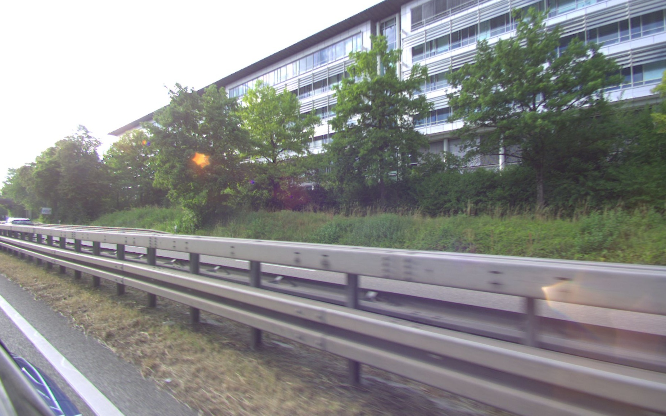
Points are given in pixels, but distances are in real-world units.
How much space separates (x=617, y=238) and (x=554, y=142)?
23.6 ft

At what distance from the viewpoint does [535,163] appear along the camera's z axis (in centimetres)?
2183

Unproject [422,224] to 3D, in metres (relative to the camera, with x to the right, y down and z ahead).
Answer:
(4.46, 0.82, 17.87)

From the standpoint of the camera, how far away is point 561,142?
1883cm

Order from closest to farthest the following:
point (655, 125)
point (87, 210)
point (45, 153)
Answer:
1. point (655, 125)
2. point (87, 210)
3. point (45, 153)

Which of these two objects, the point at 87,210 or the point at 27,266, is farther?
the point at 87,210

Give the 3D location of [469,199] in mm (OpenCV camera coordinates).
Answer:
(8130, -480, 21442)

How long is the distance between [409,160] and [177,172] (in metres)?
16.3

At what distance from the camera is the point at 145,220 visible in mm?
36004

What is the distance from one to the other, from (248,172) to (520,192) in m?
19.4

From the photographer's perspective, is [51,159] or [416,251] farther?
[51,159]

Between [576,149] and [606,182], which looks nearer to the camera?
[606,182]

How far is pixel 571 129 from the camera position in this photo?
1774 centimetres

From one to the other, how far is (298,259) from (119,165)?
51.8m

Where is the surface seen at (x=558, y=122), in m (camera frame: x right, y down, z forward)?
(10.13, -3.71, 16.16)

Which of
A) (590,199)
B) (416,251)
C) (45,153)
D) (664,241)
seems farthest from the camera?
(45,153)

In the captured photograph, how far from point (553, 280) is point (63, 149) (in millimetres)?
58664

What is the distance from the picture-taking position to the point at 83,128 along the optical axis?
52091 millimetres

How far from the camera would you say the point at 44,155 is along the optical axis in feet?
178

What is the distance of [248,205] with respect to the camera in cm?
3610

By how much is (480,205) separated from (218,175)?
18700 millimetres

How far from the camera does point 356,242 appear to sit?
1830 centimetres

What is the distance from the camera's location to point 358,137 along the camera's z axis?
24.0 m
